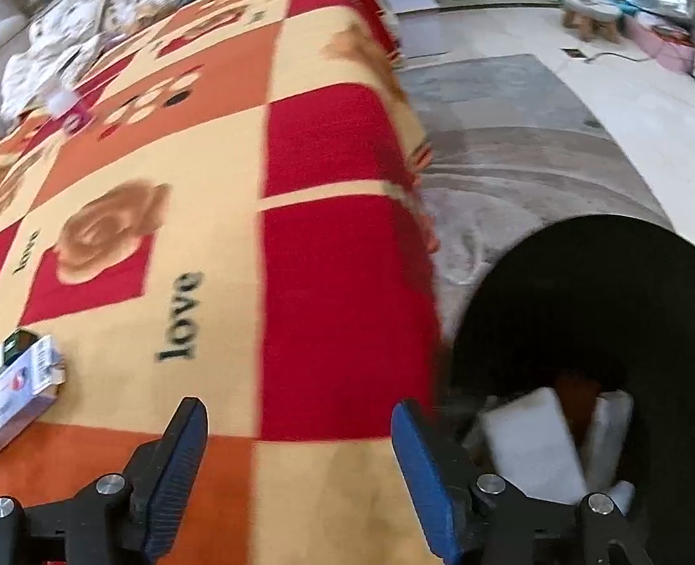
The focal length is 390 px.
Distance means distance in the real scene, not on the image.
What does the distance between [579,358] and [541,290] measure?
100 mm

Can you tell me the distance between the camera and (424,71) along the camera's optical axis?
118.9 cm

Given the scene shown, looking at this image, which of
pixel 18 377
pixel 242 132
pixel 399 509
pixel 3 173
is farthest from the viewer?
pixel 3 173

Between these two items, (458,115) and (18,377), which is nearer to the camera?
(18,377)

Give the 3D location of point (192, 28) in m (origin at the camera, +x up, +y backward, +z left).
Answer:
(0.480, -0.579, 0.266)

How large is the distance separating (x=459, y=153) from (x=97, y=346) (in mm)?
908

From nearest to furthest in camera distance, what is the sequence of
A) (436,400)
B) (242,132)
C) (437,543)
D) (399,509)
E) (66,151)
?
(437,543) → (399,509) → (436,400) → (242,132) → (66,151)

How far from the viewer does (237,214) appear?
0.765ft

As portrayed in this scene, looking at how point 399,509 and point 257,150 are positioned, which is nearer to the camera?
point 399,509

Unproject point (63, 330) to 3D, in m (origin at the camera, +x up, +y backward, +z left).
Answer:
(-0.031, -0.224, 0.199)

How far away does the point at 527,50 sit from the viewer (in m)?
1.17

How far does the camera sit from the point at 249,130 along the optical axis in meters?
0.29

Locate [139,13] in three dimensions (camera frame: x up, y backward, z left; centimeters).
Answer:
(108.3, -111.1, 75.5)

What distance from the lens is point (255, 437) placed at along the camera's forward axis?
0.504 ft

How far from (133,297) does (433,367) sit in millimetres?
181

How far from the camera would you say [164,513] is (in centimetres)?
6.8

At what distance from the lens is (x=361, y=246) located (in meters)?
0.20

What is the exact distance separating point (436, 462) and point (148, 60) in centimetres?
73.5

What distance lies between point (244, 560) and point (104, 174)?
0.36 m

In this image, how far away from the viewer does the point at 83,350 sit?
20.8cm

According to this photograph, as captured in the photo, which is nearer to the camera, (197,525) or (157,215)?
(197,525)

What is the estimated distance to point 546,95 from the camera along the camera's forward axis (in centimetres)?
99.0

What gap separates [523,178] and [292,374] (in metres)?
0.84
